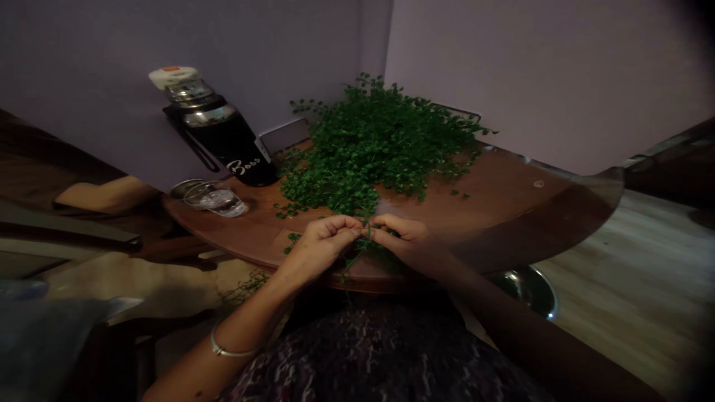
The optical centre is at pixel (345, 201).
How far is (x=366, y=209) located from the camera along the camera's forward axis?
29.7 cm

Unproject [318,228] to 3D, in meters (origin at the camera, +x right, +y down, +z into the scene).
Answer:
(-0.031, 0.041, 0.198)

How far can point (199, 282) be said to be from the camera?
3.375 ft

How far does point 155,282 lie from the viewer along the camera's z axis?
1.014 metres

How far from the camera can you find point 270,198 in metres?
0.380

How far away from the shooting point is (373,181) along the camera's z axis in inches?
14.55

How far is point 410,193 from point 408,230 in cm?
19.2

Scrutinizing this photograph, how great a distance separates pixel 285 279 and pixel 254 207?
24.0 cm

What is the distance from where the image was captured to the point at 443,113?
415 millimetres

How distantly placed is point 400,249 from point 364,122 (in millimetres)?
315

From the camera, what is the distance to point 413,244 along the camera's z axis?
18.7 centimetres

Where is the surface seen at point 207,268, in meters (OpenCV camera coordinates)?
(-0.828, 0.527, 1.044)

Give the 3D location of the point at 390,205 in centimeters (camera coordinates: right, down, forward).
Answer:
(8.9, 1.1, 34.3)

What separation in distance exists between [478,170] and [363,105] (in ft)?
1.053

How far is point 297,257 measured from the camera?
0.583 feet

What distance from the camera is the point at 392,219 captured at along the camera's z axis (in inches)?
8.17

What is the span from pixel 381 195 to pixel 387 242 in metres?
0.183
